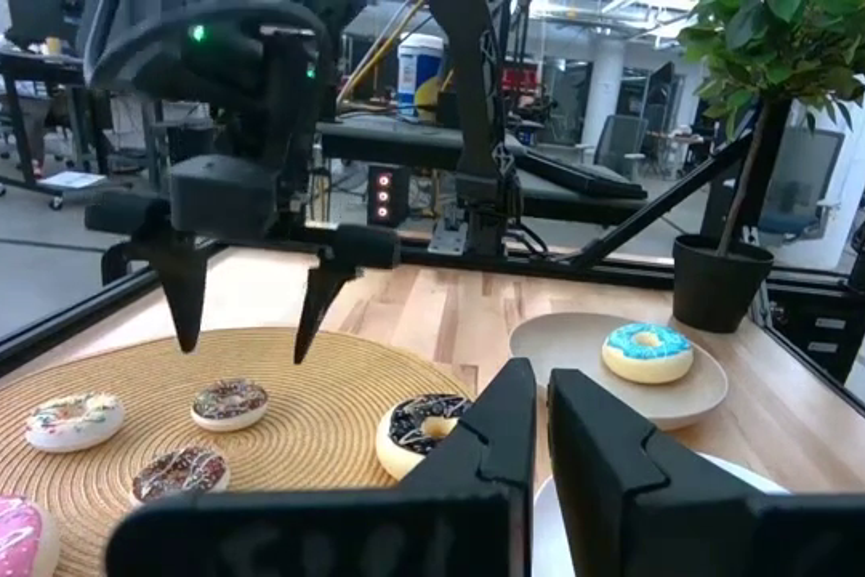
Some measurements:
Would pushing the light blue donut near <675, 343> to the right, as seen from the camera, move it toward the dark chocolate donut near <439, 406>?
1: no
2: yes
1
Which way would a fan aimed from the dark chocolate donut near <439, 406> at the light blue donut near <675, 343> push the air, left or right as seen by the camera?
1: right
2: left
1
